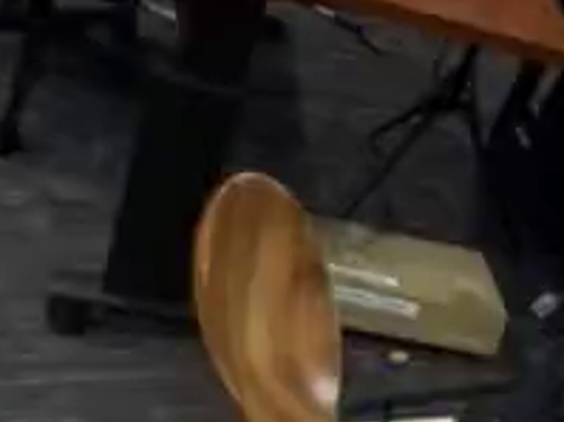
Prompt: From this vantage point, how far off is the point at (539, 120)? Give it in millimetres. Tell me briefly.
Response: Looking through the camera, the point at (539, 120) is about 2658 mm away.

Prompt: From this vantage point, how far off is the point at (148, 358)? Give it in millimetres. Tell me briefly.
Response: Looking through the camera, the point at (148, 358) is about 1879 mm away.

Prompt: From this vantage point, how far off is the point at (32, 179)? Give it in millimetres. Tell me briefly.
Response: Looking through the camera, the point at (32, 179) is about 2237 mm away.

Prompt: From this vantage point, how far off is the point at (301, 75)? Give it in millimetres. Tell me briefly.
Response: Looking through the camera, the point at (301, 75) is about 2964 mm away.

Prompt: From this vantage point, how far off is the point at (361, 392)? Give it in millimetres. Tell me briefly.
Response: Looking through the camera, the point at (361, 392) is about 1937 mm away.

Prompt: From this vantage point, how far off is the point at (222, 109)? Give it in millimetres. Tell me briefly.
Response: Looking through the camera, the point at (222, 109) is about 1627 mm away.

